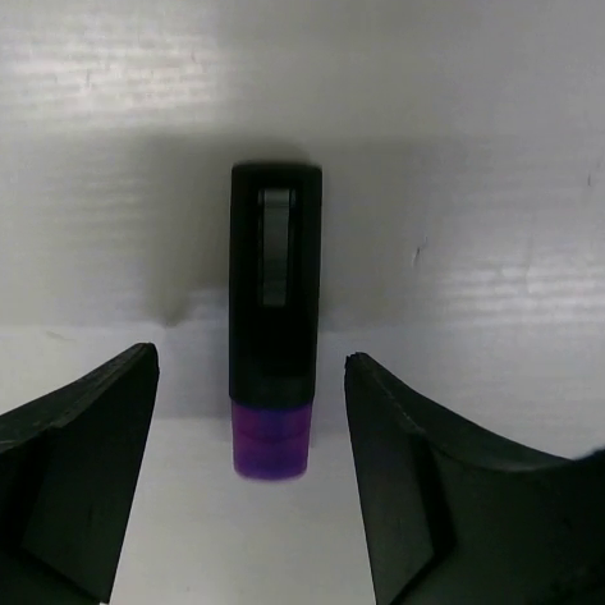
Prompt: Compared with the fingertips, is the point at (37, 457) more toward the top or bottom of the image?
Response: bottom

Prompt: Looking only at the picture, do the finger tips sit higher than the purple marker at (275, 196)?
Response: no

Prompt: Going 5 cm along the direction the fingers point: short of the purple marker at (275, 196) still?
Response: no

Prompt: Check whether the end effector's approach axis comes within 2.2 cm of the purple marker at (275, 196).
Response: no

